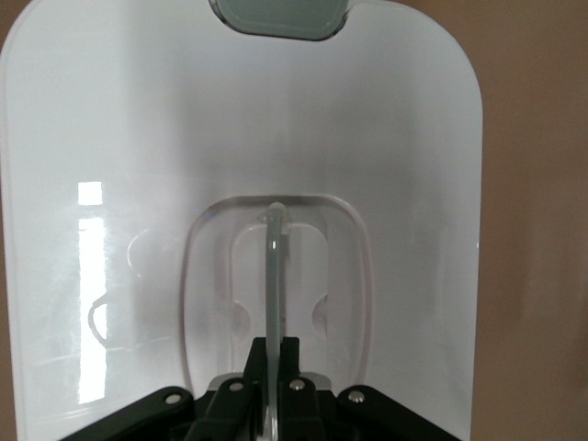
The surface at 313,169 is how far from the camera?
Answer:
0.184 m
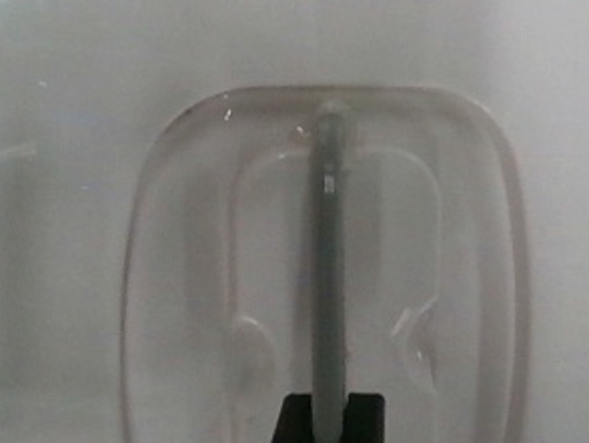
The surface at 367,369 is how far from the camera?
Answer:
0.189 m
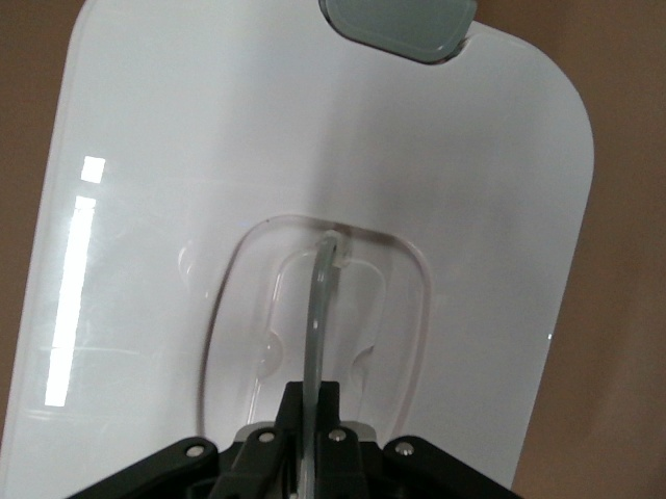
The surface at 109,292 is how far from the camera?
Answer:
0.167 m
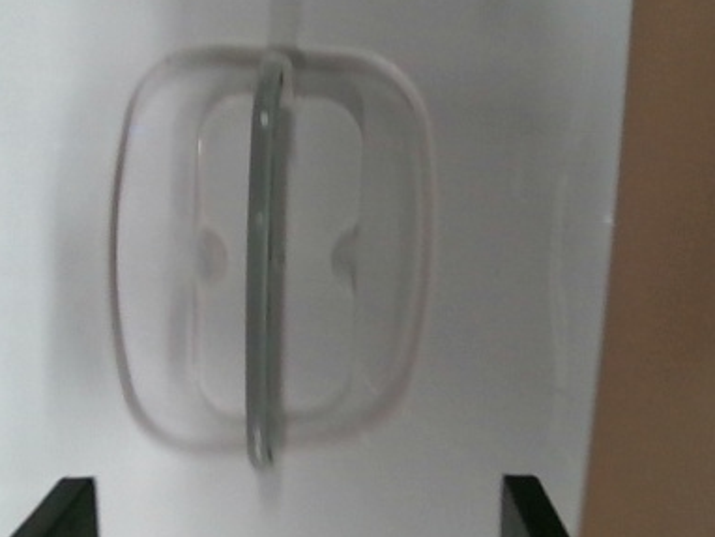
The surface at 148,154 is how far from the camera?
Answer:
0.214 m
